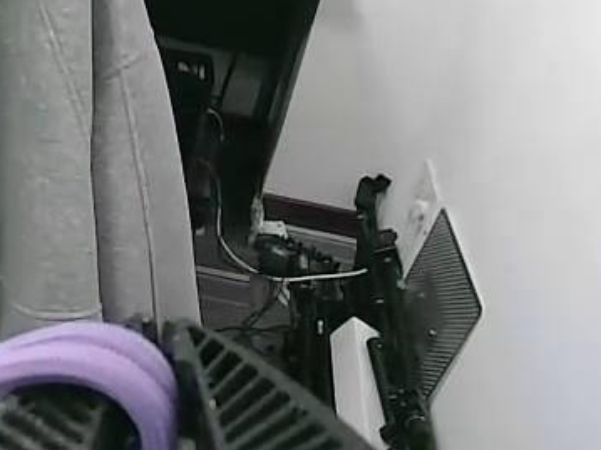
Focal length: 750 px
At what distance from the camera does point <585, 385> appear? That's 33.4in.
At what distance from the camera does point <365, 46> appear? That's 63.7in.
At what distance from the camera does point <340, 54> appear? That's 63.5in.
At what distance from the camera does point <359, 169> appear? That's 69.9in.
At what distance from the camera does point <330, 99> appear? That's 65.9in.
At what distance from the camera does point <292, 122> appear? That's 66.8in.
